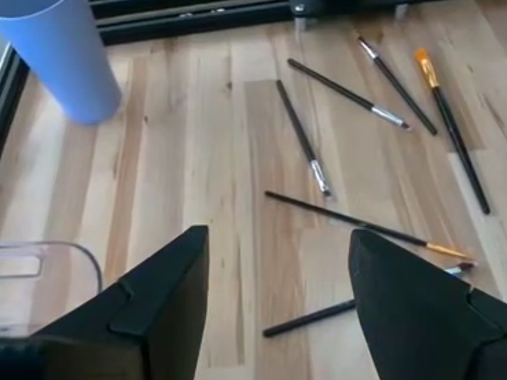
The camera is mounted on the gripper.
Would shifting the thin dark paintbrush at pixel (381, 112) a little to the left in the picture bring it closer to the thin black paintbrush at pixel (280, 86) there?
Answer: Yes
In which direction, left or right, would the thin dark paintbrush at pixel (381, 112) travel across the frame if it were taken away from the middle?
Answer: Right
